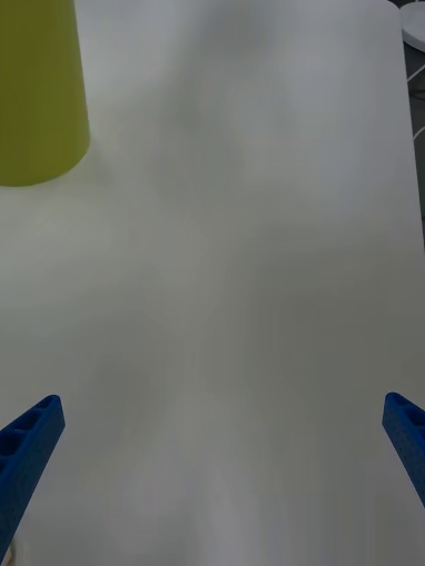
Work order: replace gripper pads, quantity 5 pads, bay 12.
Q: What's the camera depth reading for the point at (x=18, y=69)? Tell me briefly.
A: Its depth is about 16 inches.
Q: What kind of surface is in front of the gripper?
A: It is a plain, smooth white surface, like a tabletop.
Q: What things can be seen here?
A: There is a yellow-green rounded object, a white surface, two blue gripper fingers, and part of a white round object at the top right corner.
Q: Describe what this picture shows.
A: A wrist camera looks down past two blue gripper fingers at a mostly bare white surface, with part of a yellow-green cylindrical object at the top left.
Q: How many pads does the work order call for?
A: The work order calls for 5 pads.
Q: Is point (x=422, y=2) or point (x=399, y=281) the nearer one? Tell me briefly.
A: point (x=399, y=281)
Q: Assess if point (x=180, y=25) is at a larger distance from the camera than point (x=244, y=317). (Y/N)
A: Y
